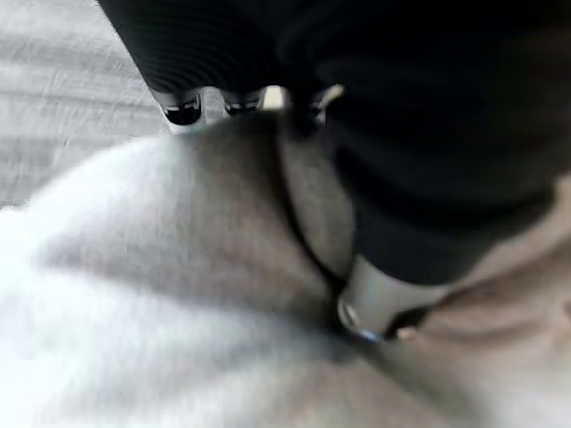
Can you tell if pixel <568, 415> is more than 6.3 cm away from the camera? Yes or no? Yes.
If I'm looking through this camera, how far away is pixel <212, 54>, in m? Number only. 0.064
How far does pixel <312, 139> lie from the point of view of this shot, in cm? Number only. 9.2
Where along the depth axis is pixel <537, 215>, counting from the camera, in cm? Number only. 5.1
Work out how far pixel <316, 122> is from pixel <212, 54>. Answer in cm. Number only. 3.6
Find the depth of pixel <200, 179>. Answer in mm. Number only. 99
